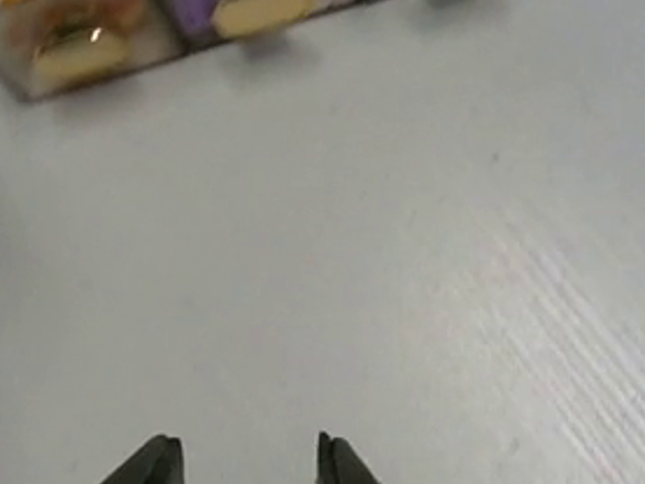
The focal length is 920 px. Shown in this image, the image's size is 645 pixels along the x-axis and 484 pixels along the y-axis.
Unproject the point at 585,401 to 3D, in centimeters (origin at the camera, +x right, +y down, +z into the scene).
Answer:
(9.5, 5.8, 33.0)

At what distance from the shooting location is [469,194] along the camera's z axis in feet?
1.20

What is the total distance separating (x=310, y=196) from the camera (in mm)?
377

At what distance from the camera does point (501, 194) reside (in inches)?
14.27

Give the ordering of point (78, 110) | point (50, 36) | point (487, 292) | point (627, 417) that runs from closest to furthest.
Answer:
point (627, 417) < point (487, 292) < point (50, 36) < point (78, 110)

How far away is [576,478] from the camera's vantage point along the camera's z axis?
1.052ft

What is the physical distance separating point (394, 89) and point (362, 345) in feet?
0.36

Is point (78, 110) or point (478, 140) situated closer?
point (478, 140)

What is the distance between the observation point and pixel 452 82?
382mm

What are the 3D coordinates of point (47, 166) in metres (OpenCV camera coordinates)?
(-0.122, -0.033, 0.405)

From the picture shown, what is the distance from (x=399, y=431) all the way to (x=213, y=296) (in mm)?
94

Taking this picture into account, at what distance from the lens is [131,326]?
14.64 inches

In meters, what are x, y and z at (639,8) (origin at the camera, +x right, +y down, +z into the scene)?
(0.125, -0.091, 0.378)

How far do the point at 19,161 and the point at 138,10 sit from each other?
0.09 m

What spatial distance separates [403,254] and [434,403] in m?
0.06

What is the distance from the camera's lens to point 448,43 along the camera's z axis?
1.276ft

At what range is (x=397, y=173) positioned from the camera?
373 mm

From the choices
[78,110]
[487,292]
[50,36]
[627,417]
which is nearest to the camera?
[627,417]

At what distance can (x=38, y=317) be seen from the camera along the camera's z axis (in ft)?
1.25

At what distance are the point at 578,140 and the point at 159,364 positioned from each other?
0.613 ft

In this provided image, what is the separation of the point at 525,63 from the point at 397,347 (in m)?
0.13

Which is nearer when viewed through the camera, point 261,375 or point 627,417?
point 627,417

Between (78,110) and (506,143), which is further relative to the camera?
(78,110)
